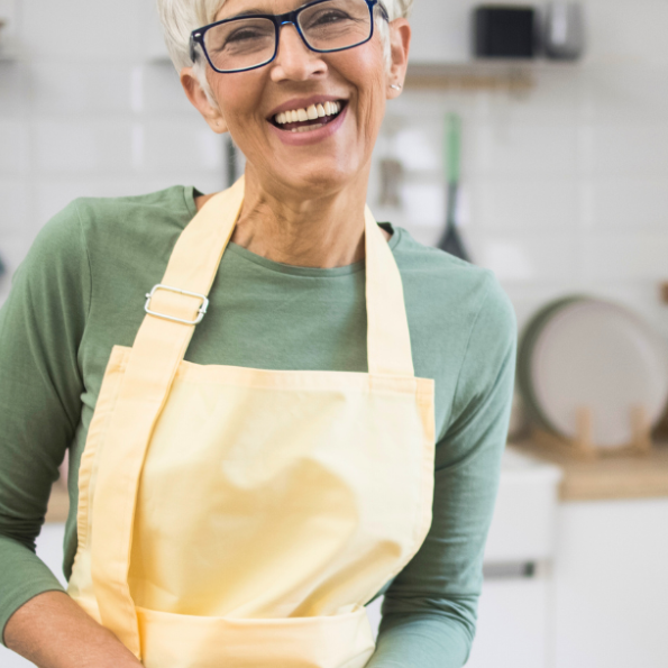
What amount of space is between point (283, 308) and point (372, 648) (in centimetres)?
36

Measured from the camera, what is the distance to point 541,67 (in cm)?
302

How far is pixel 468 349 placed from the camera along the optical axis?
51.2 inches

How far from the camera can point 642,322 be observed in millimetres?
2986

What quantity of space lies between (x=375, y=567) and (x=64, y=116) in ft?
6.08

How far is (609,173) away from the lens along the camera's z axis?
10.1 ft

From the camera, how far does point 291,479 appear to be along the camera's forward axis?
3.92 ft

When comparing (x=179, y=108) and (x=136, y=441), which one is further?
(x=179, y=108)

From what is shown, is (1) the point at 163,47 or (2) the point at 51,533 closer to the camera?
(2) the point at 51,533

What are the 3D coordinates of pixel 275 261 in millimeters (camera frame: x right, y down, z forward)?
(-57, -72, 1255)

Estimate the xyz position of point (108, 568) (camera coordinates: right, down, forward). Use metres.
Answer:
(-0.21, 0.22, 1.18)

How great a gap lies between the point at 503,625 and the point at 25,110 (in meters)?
1.50

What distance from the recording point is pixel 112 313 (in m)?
1.22

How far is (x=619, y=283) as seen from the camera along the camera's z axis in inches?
122

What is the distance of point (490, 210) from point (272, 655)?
199cm

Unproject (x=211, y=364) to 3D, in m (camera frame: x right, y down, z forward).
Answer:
(-0.12, 0.03, 1.22)

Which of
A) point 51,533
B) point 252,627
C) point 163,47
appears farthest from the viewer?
point 163,47

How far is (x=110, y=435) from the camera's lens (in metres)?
1.19

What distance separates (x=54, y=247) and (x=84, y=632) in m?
0.36

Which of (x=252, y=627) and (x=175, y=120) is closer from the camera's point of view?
(x=252, y=627)

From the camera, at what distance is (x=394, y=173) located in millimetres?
2953

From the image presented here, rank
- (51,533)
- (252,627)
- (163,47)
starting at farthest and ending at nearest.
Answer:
(163,47), (51,533), (252,627)

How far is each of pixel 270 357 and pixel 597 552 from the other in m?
1.51
